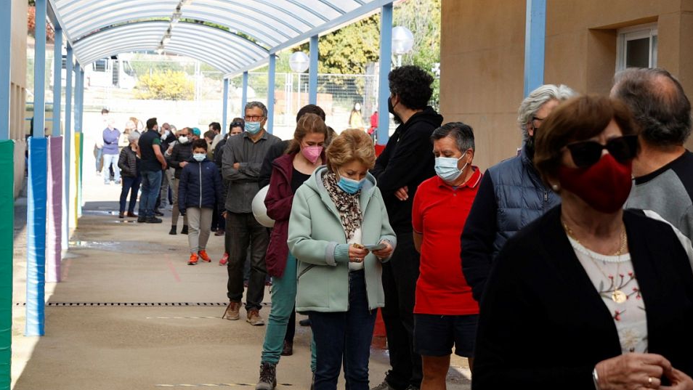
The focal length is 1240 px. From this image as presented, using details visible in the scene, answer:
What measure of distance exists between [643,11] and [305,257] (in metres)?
4.50

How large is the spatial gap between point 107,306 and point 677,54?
18.4 feet

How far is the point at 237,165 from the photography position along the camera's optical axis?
1034 cm

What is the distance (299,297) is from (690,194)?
304 cm

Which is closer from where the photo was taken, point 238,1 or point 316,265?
point 316,265

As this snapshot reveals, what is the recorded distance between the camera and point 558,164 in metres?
2.55

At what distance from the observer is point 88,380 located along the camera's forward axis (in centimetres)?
794

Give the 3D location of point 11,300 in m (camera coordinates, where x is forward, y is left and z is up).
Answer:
(6.17, 1.68, -0.53)

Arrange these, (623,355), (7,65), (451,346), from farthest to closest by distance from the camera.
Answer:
(7,65)
(451,346)
(623,355)

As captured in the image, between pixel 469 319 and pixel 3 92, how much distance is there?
146 inches

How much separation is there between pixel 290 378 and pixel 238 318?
2651mm

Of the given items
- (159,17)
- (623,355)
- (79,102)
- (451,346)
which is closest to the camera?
(623,355)

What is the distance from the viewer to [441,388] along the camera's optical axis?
5802 mm

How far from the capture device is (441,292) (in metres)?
5.64

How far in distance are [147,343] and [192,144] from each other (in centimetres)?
699

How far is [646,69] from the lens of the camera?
3.13 meters

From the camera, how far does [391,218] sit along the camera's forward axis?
7.15 m

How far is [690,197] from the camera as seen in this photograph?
3014 mm

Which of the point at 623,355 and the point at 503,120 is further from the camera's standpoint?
the point at 503,120

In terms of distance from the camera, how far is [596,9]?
10.2m

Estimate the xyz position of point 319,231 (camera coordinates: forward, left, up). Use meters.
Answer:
(5.92, 0.13, -0.17)

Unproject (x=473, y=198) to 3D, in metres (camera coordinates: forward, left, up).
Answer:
(5.82, -0.59, -0.02)
